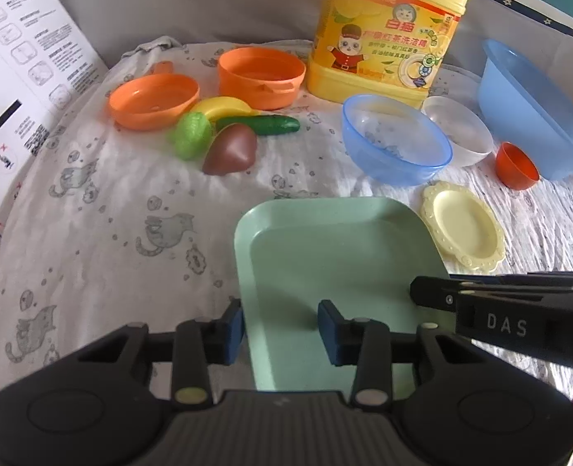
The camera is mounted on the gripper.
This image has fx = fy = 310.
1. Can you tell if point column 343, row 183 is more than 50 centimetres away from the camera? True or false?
False.
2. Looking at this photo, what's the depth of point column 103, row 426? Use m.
0.04
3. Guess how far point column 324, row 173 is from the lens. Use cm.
25
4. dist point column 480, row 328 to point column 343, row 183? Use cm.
17
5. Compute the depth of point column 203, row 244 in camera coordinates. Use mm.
198
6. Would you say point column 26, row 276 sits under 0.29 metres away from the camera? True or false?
True.
